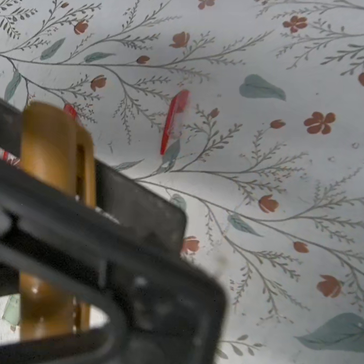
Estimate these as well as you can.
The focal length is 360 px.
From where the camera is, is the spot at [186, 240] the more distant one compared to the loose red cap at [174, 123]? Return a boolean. false
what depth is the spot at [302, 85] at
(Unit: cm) around 30.0 centimetres
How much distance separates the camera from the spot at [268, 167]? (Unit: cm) around 27.7 centimetres
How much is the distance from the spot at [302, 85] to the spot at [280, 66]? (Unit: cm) around 2.2 centimetres
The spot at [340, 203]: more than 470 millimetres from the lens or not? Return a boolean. false
